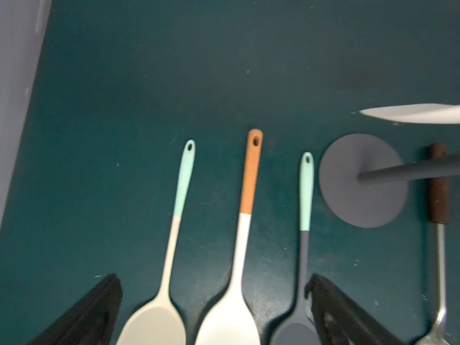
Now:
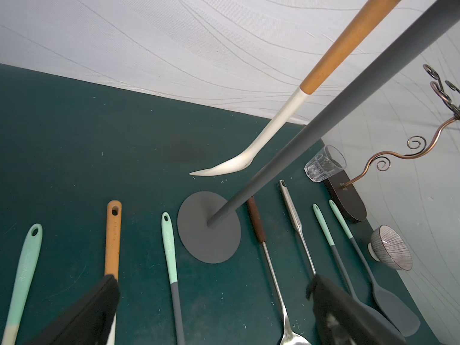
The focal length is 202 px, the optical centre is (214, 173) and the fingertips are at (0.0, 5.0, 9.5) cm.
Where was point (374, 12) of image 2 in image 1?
out of view
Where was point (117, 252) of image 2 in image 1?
[253, 184]
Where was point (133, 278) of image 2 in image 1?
[264, 211]
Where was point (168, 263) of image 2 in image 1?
[302, 209]
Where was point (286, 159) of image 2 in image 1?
out of view
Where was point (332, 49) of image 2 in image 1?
out of view
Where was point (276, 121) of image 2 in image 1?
out of view
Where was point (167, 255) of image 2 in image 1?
[302, 201]
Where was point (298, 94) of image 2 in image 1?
out of view
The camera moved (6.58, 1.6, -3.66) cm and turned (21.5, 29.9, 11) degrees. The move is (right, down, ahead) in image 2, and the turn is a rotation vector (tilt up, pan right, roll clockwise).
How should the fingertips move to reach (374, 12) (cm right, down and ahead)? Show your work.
Same point in image 1: out of view, so can't triangulate
Estimated depth ~ 12.3 cm
Right of the camera ~ 9.8 cm
Down from the camera ~ -9.2 cm
From the fingertips = (right, down, depth) - fingertips = (9.8, -9.2, 12.3) - (0.0, 5.0, 9.5) = (9.8, -14.2, 2.8) cm
If I closed now, would that point be between the fingertips? no
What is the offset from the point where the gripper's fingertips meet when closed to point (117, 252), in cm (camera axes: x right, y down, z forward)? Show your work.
Same point in image 1: (253, 184)
Lens distortion: small
With the camera's turn undone = (253, 184) rotated by (-21.5, -29.9, -11) degrees = (152, 271)
Disparity in x = 152 - 117 = 35 px
Pixels from centre = 152 - 214 = -62 px
Depth = (focal length * move right - pixels from centre * move ahead) / disparity = (202 * 6.58 - (-62) * (-3.66)) / 35 = (1329.16 - 226.92) / 35 = 1102.24 / 35 = 31.5 cm
Right of the camera ~ -15.2 cm
Down from the camera ~ 11.6 cm
From the fingertips = (right, down, depth) - fingertips = (-15.2, 11.6, 31.5) - (0.0, 5.0, 9.5) = (-15.2, 6.6, 22.0) cm
If I closed now, would that point be between the fingertips? no
